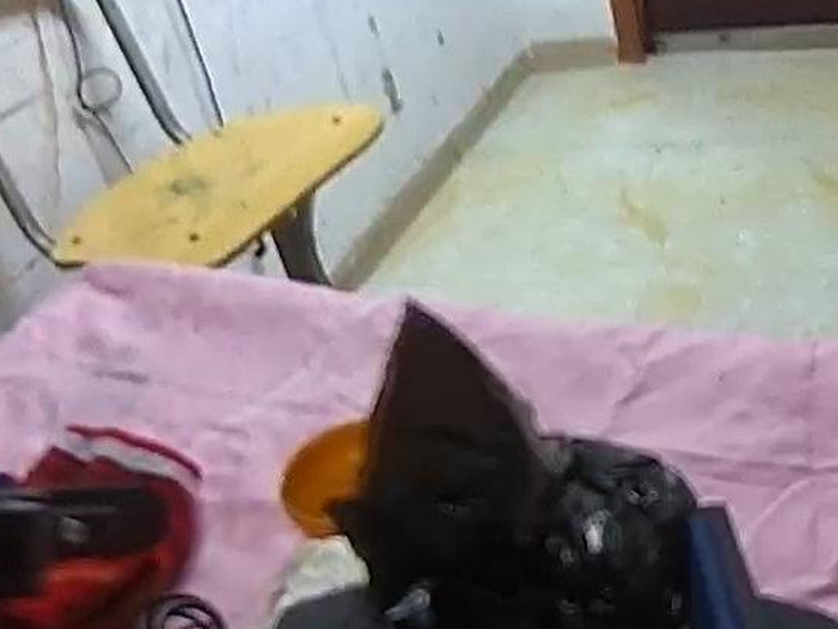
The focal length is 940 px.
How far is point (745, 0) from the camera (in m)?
2.486
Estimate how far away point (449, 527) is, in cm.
9.7
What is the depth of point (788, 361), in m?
0.262
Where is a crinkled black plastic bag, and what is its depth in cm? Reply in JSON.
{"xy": [527, 564], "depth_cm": 9.5}
